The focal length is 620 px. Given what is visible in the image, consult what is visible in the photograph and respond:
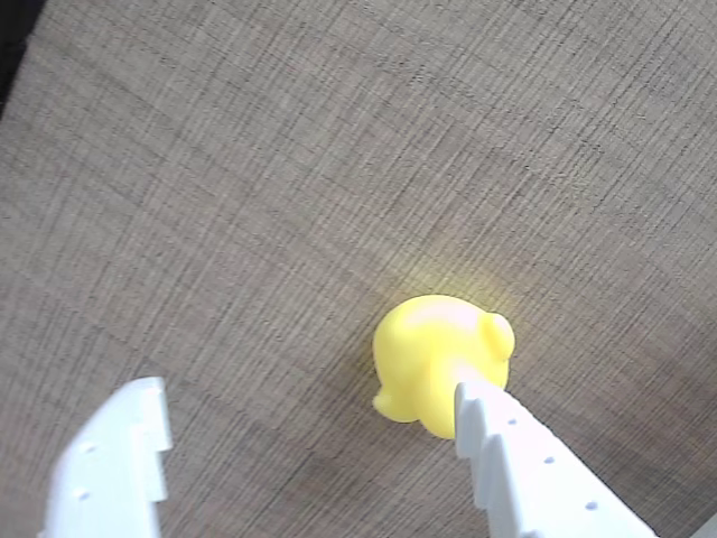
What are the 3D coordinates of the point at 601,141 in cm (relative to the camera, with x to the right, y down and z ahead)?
(5.3, -3.3, 15.5)

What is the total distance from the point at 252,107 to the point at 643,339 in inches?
5.31

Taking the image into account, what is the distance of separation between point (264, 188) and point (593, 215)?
3.53 inches

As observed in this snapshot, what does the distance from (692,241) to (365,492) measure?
0.455 feet

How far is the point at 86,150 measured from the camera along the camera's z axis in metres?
0.152

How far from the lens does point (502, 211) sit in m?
0.163

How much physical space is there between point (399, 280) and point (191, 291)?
0.061 m

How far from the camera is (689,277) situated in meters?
0.171

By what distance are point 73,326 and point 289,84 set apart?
0.108 meters

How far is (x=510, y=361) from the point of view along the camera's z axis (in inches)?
7.22

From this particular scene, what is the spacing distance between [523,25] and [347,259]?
0.259ft

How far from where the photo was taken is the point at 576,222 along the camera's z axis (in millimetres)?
164

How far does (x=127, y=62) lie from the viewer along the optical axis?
0.143m

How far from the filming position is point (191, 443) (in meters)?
0.194

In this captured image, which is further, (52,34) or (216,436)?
(216,436)

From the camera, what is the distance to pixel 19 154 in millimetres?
151

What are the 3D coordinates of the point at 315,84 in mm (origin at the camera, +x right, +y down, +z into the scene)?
(-22, -45, 148)

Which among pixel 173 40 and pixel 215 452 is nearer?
pixel 173 40

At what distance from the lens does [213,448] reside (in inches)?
7.69

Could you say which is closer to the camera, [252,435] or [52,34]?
[52,34]

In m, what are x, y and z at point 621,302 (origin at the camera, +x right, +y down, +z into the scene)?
(0.066, 0.011, 0.175)
